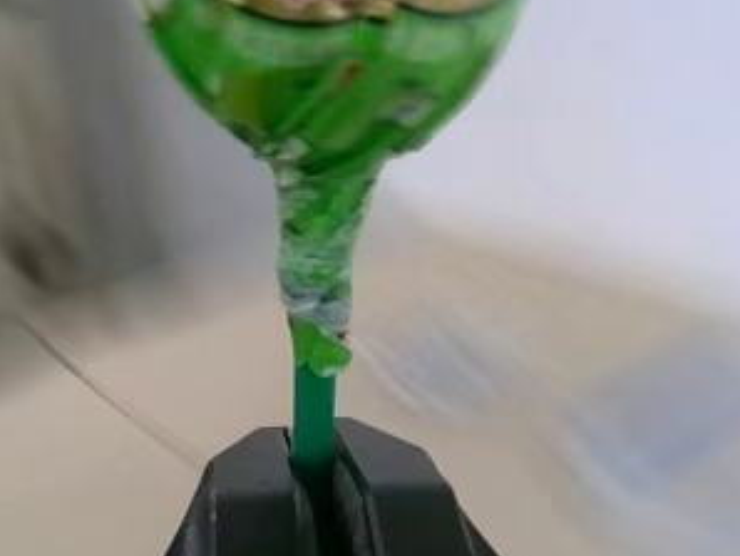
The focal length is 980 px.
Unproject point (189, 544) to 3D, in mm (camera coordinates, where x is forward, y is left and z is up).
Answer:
(72, 14, -20)

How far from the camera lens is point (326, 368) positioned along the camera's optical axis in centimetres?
9.1

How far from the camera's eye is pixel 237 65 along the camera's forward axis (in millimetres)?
81

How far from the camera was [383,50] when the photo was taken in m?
0.081

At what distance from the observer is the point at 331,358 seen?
92mm

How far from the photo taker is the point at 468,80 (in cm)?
8.7

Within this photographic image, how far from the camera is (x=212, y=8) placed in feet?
0.266

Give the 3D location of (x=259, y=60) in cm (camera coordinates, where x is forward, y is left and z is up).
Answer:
(8.1, 0.9, 1.7)

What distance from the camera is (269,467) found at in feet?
0.264

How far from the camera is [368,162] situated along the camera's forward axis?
8.7cm

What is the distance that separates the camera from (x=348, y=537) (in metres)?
0.075
